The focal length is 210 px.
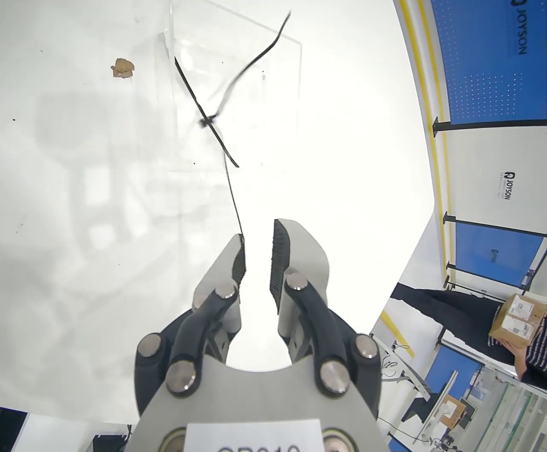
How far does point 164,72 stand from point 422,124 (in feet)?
1.485

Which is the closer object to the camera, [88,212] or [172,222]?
[88,212]

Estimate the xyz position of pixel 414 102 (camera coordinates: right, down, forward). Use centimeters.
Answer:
(26.3, -21.0, 34.4)

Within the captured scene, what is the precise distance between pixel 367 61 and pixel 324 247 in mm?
247

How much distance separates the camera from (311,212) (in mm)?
254

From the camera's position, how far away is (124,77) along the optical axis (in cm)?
12.7

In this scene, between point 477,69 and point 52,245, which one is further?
point 477,69

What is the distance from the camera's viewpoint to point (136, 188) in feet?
0.481

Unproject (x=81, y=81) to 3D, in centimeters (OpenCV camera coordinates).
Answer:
(-11.0, -8.5, 11.6)

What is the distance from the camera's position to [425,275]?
272.4 centimetres

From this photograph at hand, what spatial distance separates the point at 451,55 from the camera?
52.08 inches

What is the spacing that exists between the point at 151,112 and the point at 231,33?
9.1 cm

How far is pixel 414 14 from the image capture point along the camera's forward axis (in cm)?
122.8

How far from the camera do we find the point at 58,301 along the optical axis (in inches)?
5.31

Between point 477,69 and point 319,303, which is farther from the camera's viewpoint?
point 477,69

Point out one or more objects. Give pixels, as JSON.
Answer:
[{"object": "clear plastic sheet", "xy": [265, 85]}]

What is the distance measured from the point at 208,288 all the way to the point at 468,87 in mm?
2305

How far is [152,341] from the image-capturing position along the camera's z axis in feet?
0.217
